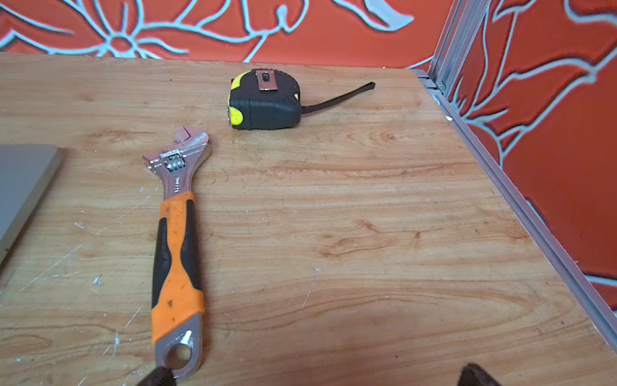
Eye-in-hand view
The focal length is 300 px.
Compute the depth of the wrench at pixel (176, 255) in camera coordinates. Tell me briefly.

Around 0.193 m.

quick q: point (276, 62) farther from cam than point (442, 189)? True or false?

true

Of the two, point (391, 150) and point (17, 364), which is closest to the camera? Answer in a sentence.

Point (17, 364) is the nearer one.

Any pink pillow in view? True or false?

false

